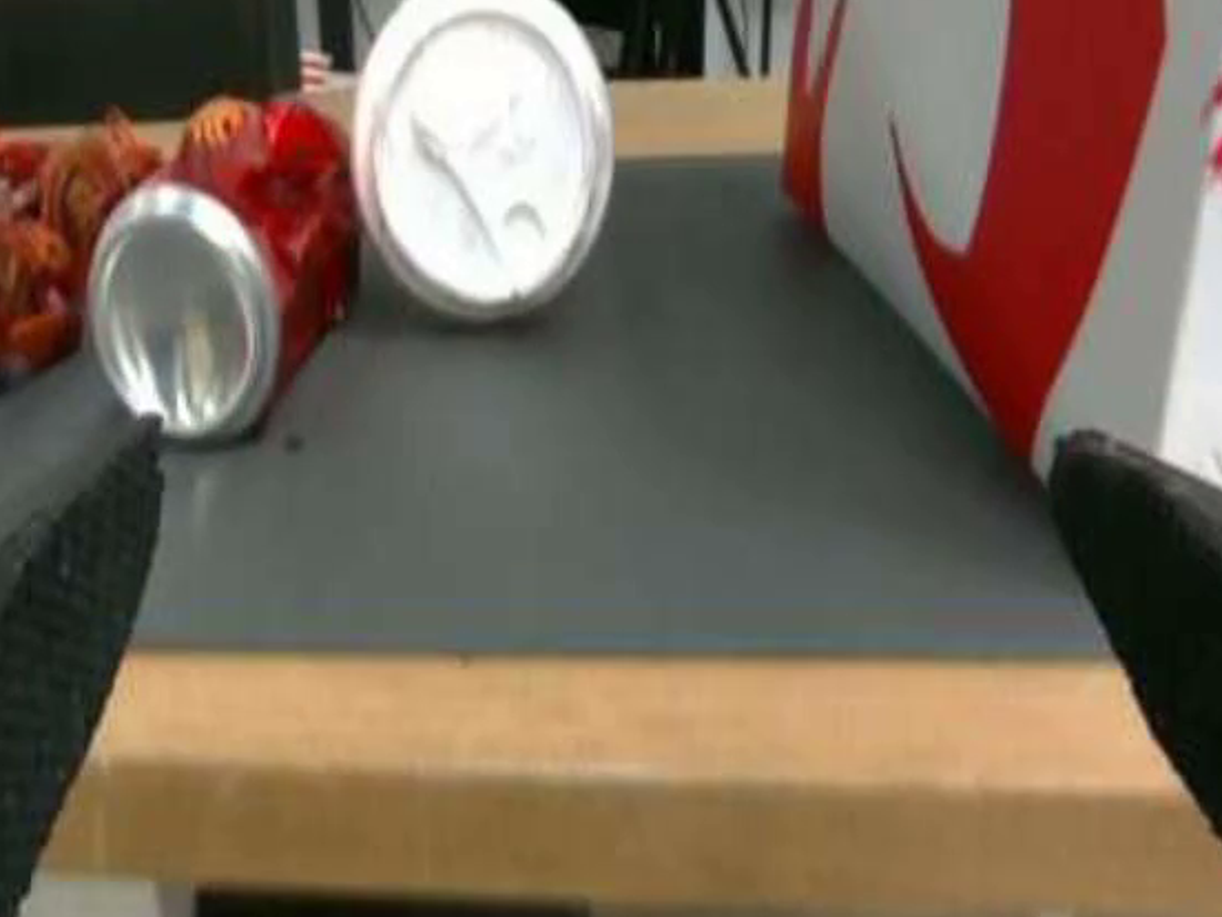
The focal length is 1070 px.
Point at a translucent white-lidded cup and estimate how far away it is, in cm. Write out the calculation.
Location: (483, 107)
Edge pixels: (355, 146), (612, 146)
Span in the image = 612 - 355 = 257 px
Physical span ~ 8.8 cm
Distance from the camera = focal length * physical span / span in the image = 1070 * 8.8 / 257 = 36.6 cm
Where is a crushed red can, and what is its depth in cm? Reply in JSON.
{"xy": [224, 266], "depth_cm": 29.3}
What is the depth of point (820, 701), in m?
0.206
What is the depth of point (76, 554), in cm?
10.0
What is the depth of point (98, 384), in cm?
35.5
